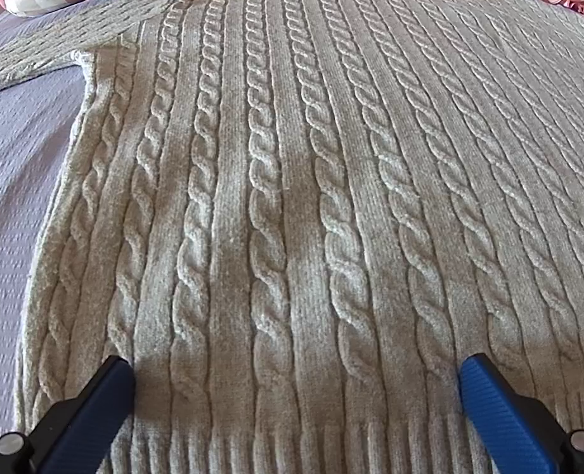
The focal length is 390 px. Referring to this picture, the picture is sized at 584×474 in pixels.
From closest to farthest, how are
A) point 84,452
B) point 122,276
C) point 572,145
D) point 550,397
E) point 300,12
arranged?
1. point 84,452
2. point 550,397
3. point 122,276
4. point 572,145
5. point 300,12

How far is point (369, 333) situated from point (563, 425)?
0.248ft

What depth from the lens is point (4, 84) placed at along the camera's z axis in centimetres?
22.9

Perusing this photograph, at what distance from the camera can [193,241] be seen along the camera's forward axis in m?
0.14

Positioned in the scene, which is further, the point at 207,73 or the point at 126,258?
the point at 207,73

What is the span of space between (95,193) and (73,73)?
0.490ft

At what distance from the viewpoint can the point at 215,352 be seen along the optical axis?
11.4 centimetres

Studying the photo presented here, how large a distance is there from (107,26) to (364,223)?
276 mm

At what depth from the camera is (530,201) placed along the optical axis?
0.15 metres

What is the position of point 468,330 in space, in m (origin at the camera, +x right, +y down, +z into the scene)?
(0.058, 0.030, 0.116)

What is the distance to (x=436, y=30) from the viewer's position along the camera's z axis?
24.2 cm

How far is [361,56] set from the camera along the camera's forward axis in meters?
0.21

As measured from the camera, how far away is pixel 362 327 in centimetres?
11.7

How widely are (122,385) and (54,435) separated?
34 millimetres

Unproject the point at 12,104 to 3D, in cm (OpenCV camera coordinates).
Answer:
(-20.0, -9.8, 21.4)

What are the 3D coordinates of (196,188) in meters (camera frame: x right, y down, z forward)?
(-0.038, -0.020, 0.152)

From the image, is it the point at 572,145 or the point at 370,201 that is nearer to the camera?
the point at 370,201

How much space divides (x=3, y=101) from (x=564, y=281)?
1.175 ft

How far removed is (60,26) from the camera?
11.18 inches

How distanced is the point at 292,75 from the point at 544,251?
152 mm

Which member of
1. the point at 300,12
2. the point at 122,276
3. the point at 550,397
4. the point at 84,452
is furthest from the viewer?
the point at 300,12

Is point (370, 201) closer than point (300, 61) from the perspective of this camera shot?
Yes

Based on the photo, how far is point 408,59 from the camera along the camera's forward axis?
213 millimetres
